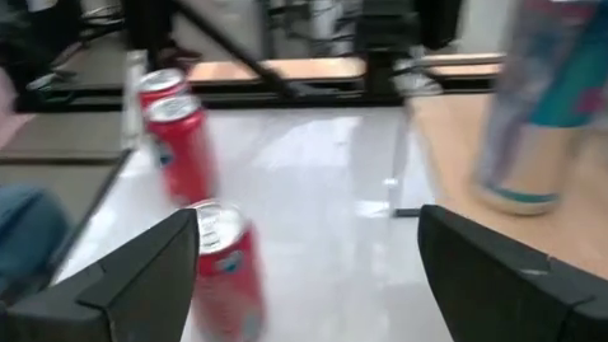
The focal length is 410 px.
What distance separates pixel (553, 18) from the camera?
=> 0.192 m
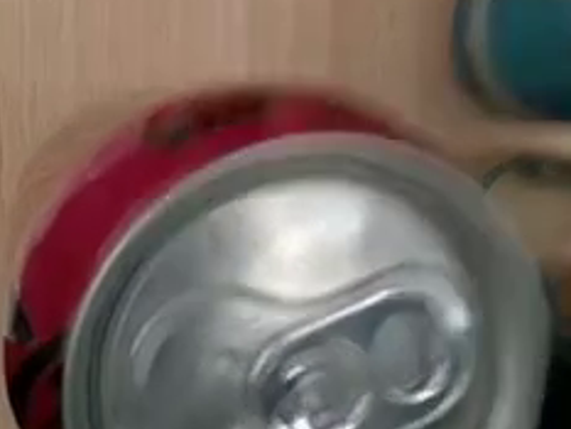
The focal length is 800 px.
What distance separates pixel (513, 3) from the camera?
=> 0.205 m
